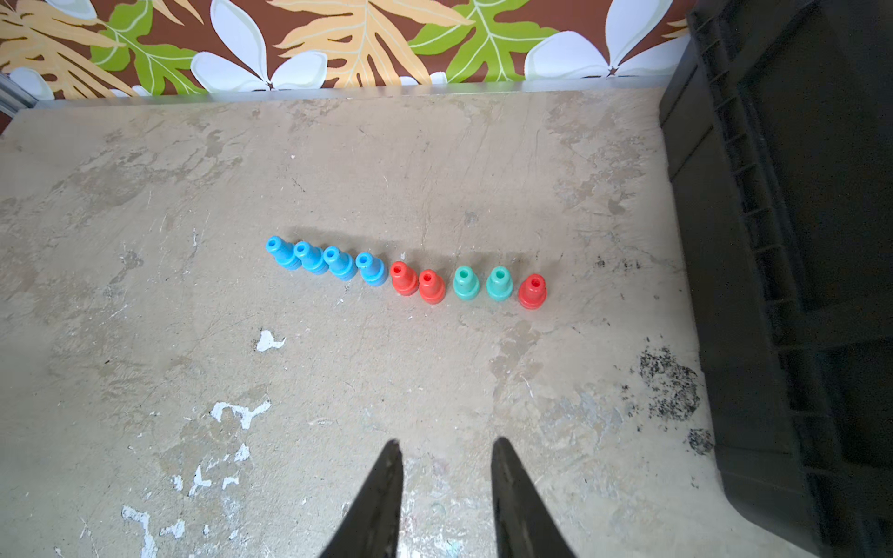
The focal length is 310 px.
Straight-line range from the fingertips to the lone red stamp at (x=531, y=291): eight inches.
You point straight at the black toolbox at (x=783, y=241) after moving eight inches to the right and one inch up.
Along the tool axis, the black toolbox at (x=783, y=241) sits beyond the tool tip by five inches.
